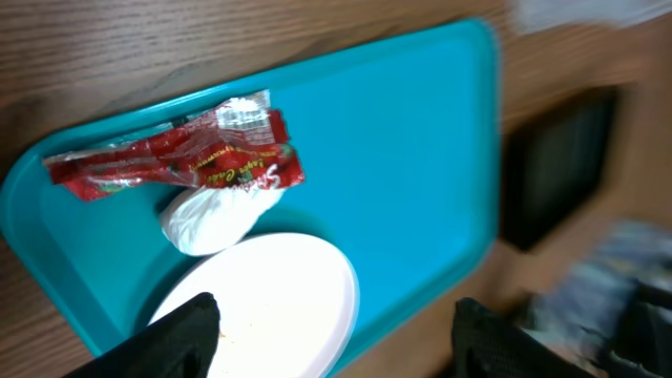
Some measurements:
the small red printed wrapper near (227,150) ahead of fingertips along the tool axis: 125 mm.
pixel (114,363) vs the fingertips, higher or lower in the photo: Lower.
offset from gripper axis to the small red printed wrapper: Left by 66 mm / up by 3 mm.
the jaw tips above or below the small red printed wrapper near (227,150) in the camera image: Below.
